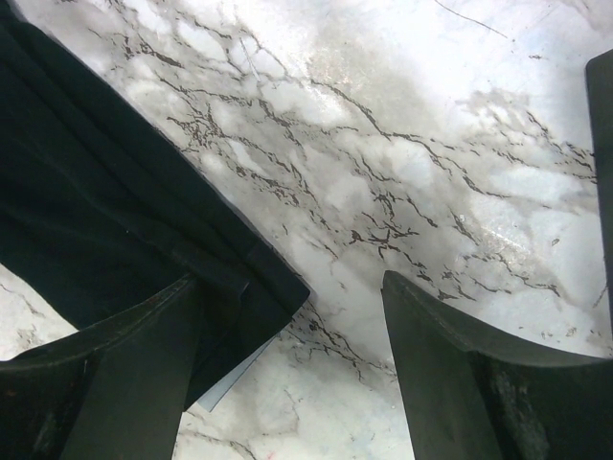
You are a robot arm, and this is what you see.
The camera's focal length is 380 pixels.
Which one is less deep in the scene, the point at (x=57, y=226) or the point at (x=445, y=137)? Reply in plain English.
=> The point at (x=445, y=137) is nearer.
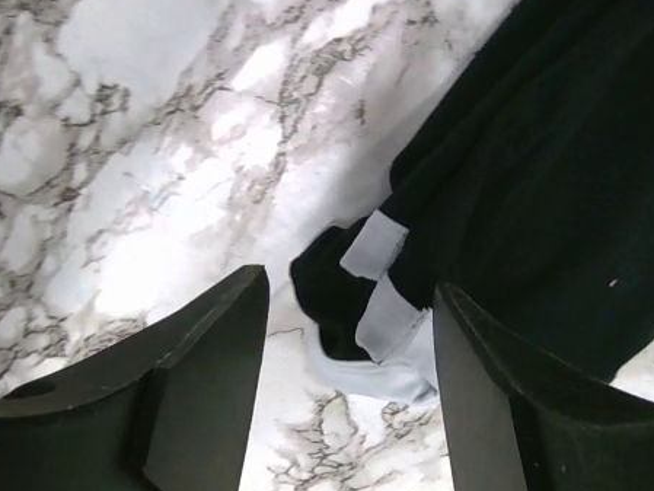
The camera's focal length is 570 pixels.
Which one is less deep in the scene, the point at (x=561, y=222) or the point at (x=32, y=324)? Reply in plain English.
=> The point at (x=561, y=222) is nearer.
